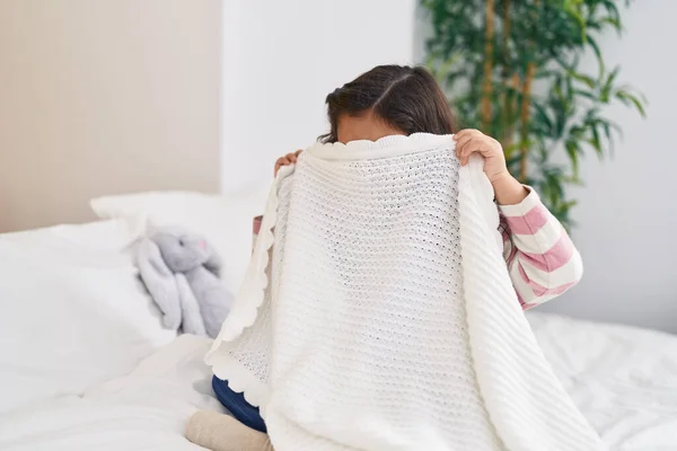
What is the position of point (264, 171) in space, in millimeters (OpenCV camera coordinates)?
(-221, -160, 2125)

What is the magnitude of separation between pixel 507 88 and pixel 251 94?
1053 mm

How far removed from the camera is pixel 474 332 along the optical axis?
36.1 inches

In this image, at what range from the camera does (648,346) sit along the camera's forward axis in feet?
5.58

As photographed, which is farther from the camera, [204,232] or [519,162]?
[519,162]

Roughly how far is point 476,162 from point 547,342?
91 cm

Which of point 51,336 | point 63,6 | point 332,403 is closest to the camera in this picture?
point 332,403

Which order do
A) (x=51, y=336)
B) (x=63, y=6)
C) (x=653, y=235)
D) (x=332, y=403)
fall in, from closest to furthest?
1. (x=332, y=403)
2. (x=51, y=336)
3. (x=63, y=6)
4. (x=653, y=235)

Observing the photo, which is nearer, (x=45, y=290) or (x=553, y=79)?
(x=45, y=290)

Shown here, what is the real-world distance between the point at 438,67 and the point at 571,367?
1718 millimetres

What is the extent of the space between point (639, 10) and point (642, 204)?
711mm

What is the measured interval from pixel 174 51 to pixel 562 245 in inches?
52.6

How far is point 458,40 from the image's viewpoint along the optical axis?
2865 mm

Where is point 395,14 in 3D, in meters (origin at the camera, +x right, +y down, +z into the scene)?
(0.21, -0.78, 2.62)

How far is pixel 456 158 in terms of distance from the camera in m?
1.02

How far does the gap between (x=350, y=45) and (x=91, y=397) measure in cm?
159

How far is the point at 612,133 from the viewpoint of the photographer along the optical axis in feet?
8.87

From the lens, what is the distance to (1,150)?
2295mm

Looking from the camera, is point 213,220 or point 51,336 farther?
point 213,220

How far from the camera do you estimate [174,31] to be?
1968 millimetres

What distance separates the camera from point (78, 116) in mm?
2141

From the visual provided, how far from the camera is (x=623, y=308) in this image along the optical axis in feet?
9.10

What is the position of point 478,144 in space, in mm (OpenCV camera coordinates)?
(195, -112, 989)
